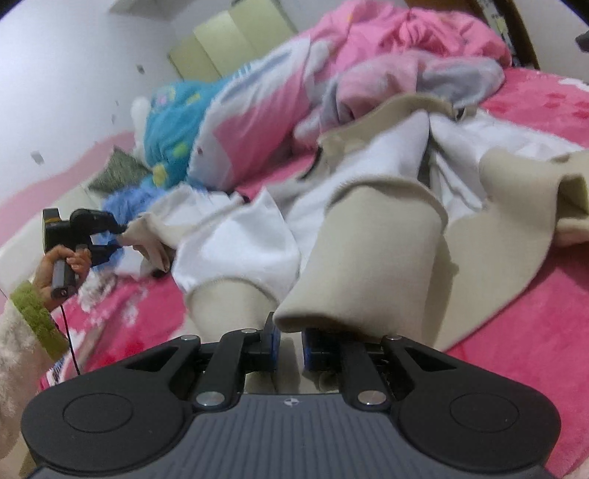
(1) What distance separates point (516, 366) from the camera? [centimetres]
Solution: 8.8 cm
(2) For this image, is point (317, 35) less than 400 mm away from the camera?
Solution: no
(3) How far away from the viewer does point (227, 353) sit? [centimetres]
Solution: 7.4 cm
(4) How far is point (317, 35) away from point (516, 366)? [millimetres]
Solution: 837 mm
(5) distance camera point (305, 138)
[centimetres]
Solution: 64.5 cm
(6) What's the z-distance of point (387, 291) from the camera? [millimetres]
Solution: 101 mm
